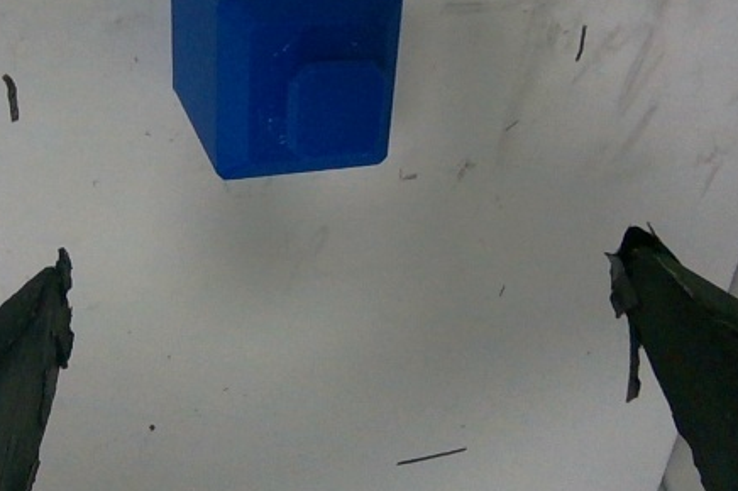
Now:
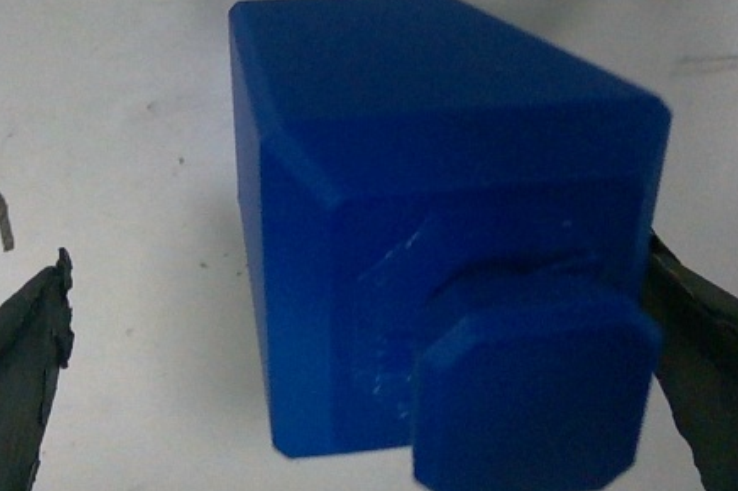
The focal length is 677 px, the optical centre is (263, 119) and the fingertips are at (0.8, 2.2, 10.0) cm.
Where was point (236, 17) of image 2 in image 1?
out of view
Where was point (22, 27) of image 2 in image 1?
out of view
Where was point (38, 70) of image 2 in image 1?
out of view
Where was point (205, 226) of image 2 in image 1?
[150, 105]
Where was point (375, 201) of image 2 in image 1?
[267, 30]
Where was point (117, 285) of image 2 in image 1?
[90, 146]
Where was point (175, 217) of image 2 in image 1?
[130, 98]
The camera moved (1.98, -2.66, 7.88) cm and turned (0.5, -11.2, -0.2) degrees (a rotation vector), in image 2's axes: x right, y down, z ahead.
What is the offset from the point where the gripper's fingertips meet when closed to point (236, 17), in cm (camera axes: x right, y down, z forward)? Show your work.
In image 1: out of view, so can't triangulate
Depth ≈ 12.8 cm
Right of the camera = (x - centre x) * depth / focal length = (236 - 263) * 12.8 / 677 = -0.5 cm
Down from the camera = (y - centre y) * depth / focal length = (17 - 119) * 12.8 / 677 = -1.9 cm
From the fingertips = (right, down, depth) - fingertips = (-0.5, -1.9, 12.8) - (0.8, 2.2, 10.0) = (-1.3, -4.1, 2.8) cm
Between the fingers? no
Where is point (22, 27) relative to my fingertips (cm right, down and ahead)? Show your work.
In image 1: out of view, so can't triangulate
Depth ≈ 13.3 cm
Right of the camera = (x - centre x) * depth / focal length = (22 - 263) * 13.3 / 677 = -4.7 cm
Down from the camera = (y - centre y) * depth / focal length = (27 - 119) * 13.3 / 677 = -1.8 cm
From the fingertips = (right, down, depth) - fingertips = (-4.7, -1.8, 13.3) - (0.8, 2.2, 10.0) = (-5.5, -4.0, 3.3) cm
Between the fingers? no
